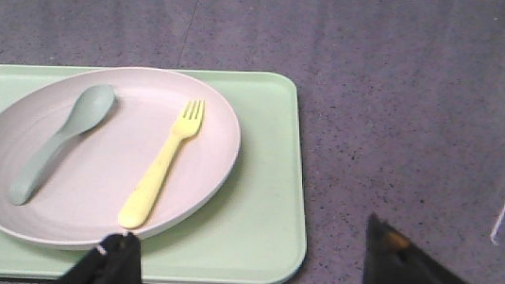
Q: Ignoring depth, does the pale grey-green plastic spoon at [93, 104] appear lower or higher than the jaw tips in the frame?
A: higher
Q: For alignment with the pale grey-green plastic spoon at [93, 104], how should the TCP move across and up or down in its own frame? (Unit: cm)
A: left 15.3cm; down 6.3cm
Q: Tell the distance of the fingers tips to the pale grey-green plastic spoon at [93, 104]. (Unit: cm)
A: 38.8cm
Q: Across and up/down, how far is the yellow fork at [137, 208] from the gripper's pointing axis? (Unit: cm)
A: left 8.6cm; down 11.0cm
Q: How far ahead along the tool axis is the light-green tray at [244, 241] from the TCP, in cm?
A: 20.0cm
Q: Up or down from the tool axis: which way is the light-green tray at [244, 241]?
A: down
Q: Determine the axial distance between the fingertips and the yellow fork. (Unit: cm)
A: 22.3cm
